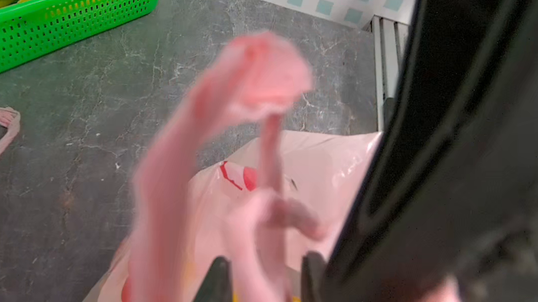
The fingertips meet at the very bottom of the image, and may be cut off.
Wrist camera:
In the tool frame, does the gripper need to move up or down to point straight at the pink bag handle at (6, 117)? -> down
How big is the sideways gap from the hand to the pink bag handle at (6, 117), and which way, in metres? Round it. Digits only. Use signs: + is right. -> -0.29
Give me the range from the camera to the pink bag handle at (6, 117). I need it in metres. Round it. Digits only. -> 0.38
